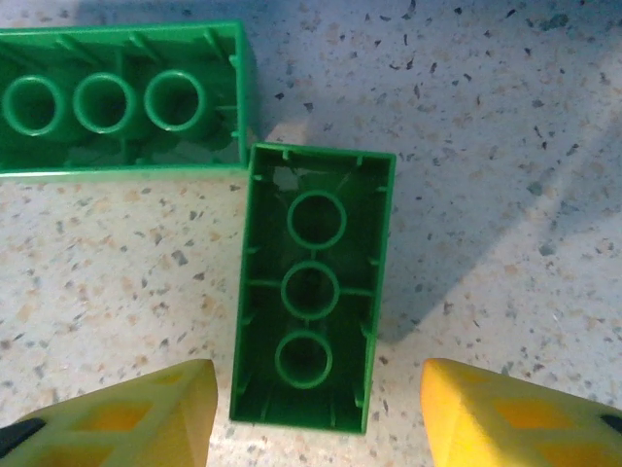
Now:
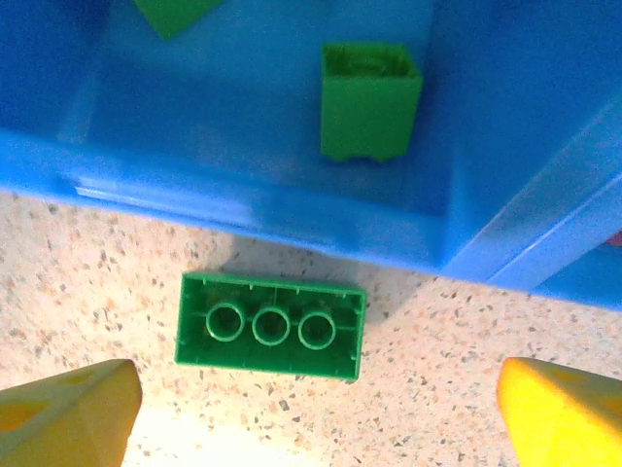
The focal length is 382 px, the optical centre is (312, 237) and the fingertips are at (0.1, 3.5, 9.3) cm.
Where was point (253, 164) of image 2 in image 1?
out of view
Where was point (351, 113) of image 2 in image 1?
out of view
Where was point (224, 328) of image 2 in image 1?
[36, 116]
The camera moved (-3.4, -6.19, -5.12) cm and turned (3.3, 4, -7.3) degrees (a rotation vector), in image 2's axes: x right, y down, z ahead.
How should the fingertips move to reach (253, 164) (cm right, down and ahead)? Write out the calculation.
Match in image 1: out of view, so can't triangulate
Depth ≈ 14.9 cm
Right of the camera = (x − centre x) × depth / focal length = (253 − 312) × 14.9 / 382 = -2.3 cm
Down from the camera = (y − centre y) × depth / focal length = (164 − 237) × 14.9 / 382 = -2.8 cm
From the fingertips = (right, down, depth) − fingertips = (-2.3, -2.8, 14.9) − (0.1, 3.5, 9.3) = (-2.4, -6.3, 5.6) cm
If I closed now, would that point be between the fingertips? no
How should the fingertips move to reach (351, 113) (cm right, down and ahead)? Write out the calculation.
Match in image 1: out of view, so can't triangulate
Depth ≈ 12.9 cm
Right of the camera = (x − centre x) × depth / focal length = (351 − 312) × 12.9 / 382 = 1.3 cm
Down from the camera = (y − centre y) × depth / focal length = (113 − 237) × 12.9 / 382 = -4.2 cm
From the fingertips = (right, down, depth) − fingertips = (1.3, -4.2, 12.9) − (0.1, 3.5, 9.3) = (1.2, -7.7, 3.6) cm
If I closed now, would that point be between the fingertips? no
